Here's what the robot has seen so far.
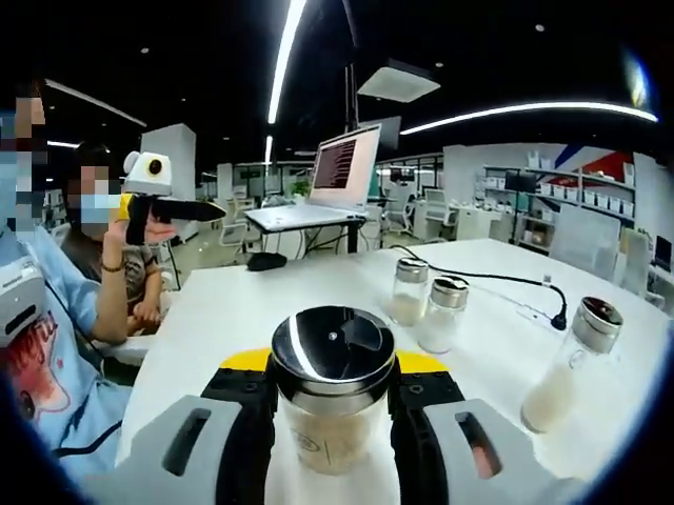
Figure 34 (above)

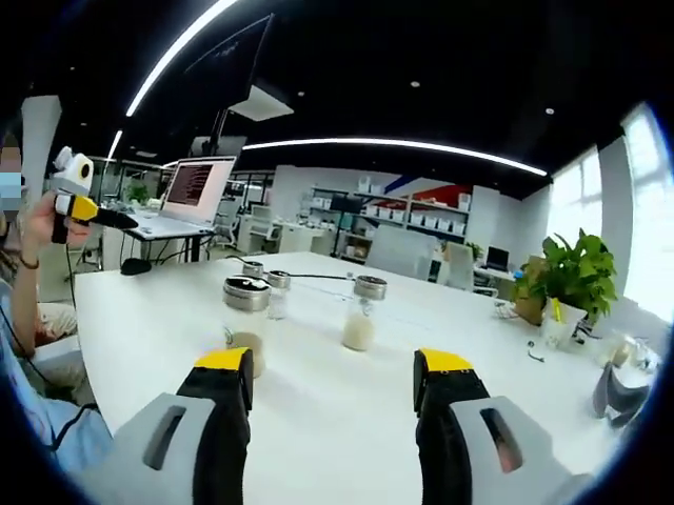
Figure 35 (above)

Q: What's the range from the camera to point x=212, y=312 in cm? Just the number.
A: 37.1
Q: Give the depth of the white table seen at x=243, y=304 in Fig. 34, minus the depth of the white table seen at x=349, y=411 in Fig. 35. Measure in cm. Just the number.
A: 13.8
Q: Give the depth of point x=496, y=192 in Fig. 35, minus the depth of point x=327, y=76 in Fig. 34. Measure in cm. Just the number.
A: 143.1
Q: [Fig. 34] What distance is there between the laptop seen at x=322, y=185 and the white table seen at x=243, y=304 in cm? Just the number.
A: 50.6
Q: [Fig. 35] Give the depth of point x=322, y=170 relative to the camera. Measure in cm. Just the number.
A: 556.4
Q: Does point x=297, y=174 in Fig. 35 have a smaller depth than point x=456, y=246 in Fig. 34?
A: No
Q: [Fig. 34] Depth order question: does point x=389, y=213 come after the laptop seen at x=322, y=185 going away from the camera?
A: Yes
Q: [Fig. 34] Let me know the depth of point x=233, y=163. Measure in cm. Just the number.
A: 463.2
